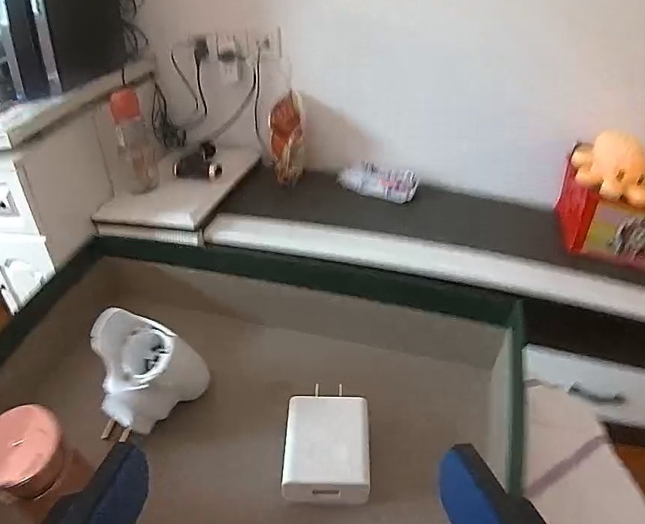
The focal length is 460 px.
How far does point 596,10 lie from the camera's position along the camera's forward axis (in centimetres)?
81.9

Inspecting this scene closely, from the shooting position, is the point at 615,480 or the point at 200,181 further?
the point at 200,181

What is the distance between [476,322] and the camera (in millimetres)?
253

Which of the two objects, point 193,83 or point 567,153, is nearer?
point 567,153

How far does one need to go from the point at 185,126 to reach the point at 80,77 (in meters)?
0.37

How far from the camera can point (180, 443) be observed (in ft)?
0.74

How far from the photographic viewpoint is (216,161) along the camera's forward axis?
120.7 centimetres

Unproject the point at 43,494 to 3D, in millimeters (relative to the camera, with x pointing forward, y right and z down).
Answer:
(158, -123, 99)

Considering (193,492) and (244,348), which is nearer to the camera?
(193,492)

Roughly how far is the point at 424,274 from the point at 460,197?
0.34 m

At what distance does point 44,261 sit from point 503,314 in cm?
101.0

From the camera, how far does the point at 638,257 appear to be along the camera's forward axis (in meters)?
0.90

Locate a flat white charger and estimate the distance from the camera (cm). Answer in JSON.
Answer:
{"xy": [327, 449], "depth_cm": 20.1}

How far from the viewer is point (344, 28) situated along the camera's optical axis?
40.43 inches

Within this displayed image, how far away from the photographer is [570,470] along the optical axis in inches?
8.19

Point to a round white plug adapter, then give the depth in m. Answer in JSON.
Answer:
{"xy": [146, 369], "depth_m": 0.225}

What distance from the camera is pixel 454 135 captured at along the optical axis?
1106 millimetres

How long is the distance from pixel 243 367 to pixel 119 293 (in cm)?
12.0

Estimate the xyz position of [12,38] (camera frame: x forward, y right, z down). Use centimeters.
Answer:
(82.4, -70.5, -56.3)

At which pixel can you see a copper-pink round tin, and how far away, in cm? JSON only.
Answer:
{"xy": [22, 452], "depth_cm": 16.0}
